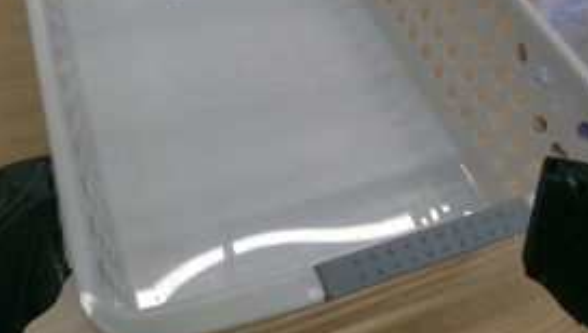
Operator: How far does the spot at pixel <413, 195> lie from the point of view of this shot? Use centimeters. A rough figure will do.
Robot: 26cm
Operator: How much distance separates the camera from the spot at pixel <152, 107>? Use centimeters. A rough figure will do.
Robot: 25cm
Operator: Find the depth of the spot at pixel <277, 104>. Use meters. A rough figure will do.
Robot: 0.27m
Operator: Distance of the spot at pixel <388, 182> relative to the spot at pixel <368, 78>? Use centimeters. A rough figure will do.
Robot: 7cm
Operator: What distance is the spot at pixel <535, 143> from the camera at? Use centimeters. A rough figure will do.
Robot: 23cm
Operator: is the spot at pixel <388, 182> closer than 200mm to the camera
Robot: No
